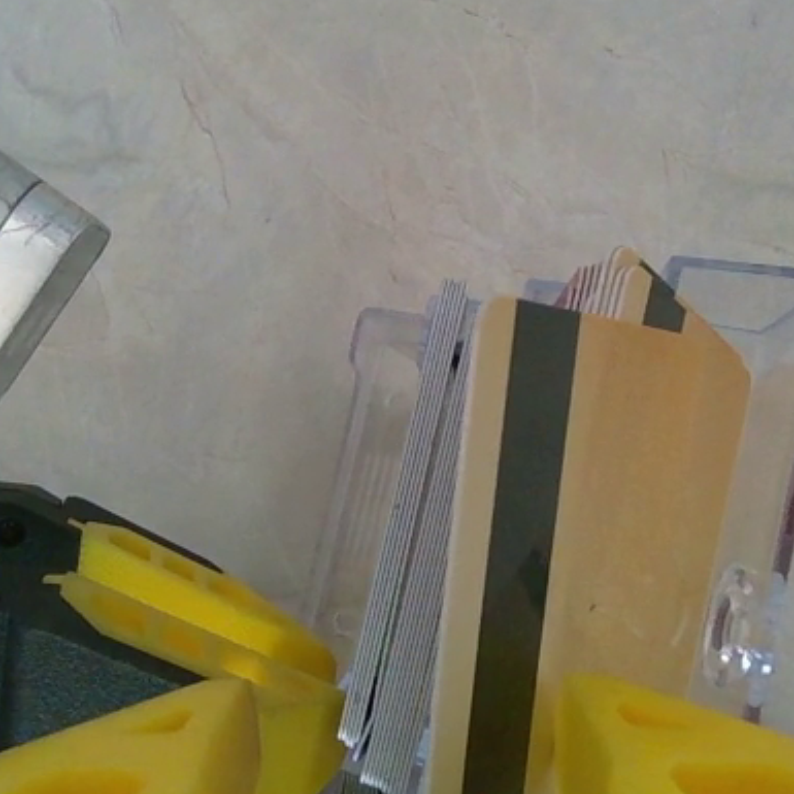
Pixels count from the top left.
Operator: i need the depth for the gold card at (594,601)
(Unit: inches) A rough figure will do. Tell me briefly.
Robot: Maybe 4 in.
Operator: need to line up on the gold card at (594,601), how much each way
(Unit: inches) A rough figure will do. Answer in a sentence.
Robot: Move the gripper 1 in right and 0 in up.
